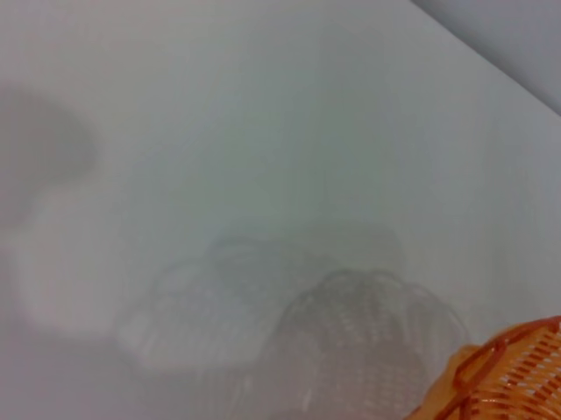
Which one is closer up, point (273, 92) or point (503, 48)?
point (273, 92)

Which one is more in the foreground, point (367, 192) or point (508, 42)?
point (367, 192)

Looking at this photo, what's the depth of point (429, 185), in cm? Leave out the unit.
34.3

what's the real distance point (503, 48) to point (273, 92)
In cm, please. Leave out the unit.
25.7

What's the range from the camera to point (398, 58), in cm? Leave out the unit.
35.3

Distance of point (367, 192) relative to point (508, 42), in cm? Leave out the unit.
22.2

